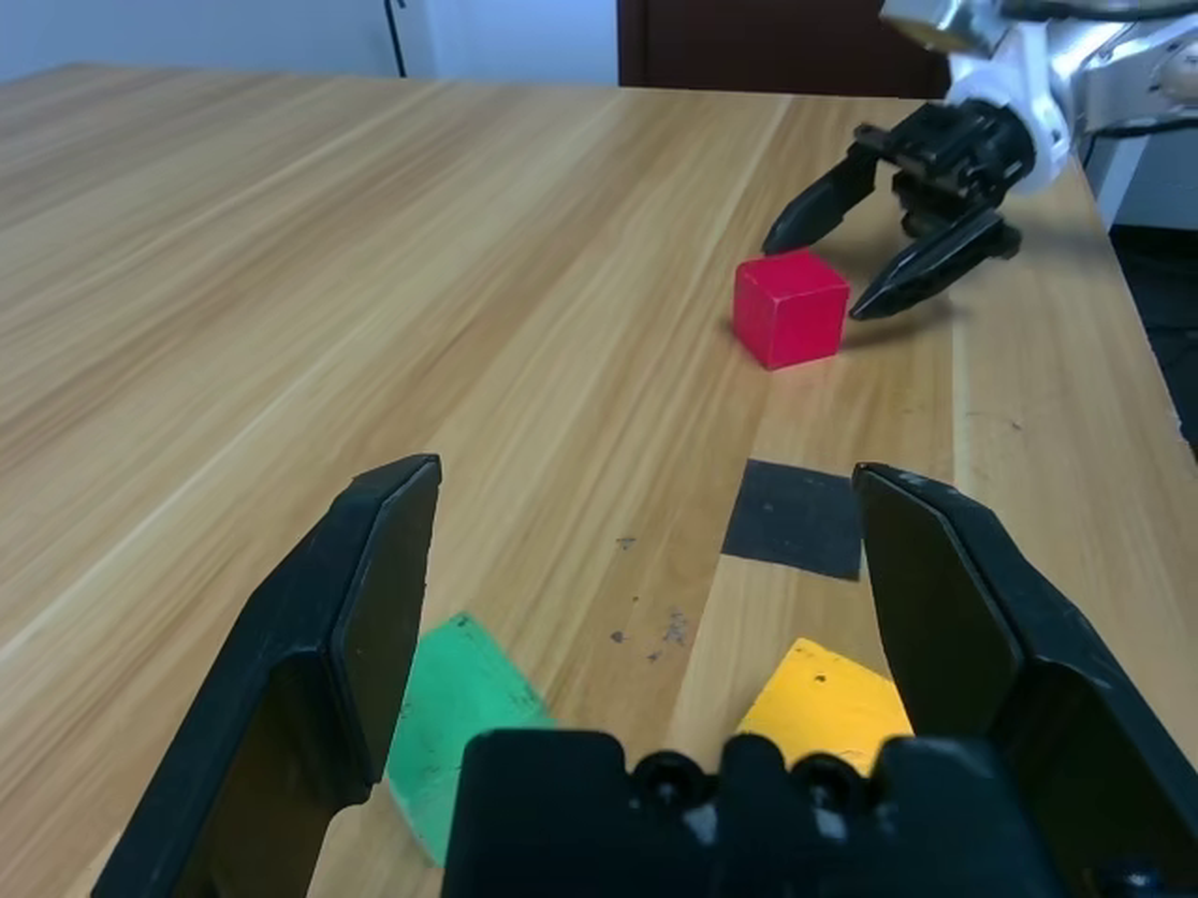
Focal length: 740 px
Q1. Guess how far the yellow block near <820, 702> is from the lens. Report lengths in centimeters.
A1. 18.2cm.

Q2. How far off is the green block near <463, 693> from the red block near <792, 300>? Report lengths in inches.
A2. 9.3in.

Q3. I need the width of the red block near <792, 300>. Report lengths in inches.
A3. 2.3in.

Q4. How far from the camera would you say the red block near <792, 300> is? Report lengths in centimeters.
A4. 33.8cm.

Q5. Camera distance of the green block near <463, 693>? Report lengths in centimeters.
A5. 18.8cm.

